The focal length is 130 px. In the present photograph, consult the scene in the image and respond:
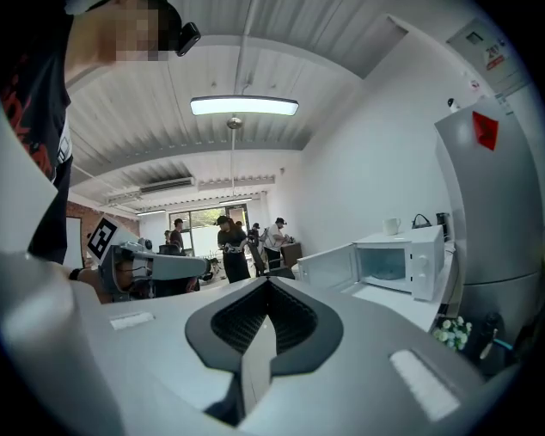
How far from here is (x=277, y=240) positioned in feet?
9.043

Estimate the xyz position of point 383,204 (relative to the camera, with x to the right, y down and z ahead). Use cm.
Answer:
(121.9, -14.2, 117.5)

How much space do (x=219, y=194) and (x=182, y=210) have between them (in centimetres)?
132.1

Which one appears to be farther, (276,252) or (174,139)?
(276,252)

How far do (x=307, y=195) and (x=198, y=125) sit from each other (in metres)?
2.289

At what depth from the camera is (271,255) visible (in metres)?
2.792

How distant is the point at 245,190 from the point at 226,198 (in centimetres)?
68.3

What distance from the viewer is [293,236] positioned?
3316 mm

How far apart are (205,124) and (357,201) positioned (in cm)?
243.3

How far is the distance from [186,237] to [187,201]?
45.79 inches

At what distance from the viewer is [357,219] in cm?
155.0

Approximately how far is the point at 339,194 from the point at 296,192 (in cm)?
123.0

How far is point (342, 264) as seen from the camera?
0.643 metres

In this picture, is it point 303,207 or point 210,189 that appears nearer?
point 303,207

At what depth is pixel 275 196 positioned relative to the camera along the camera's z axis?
4.045 metres

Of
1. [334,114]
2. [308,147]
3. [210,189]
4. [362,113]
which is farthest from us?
[210,189]

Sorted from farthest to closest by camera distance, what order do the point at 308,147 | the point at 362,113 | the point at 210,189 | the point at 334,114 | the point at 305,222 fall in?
1. the point at 210,189
2. the point at 305,222
3. the point at 308,147
4. the point at 334,114
5. the point at 362,113

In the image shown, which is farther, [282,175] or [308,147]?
[282,175]

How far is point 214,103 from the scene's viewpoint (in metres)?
0.980

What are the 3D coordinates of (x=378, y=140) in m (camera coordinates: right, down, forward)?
(1.170, -0.841, 1.067)

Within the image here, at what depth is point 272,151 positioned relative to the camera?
237.9cm

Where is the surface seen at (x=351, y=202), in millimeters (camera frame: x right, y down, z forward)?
(1064, -204, 1607)

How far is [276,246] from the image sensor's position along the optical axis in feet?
9.064
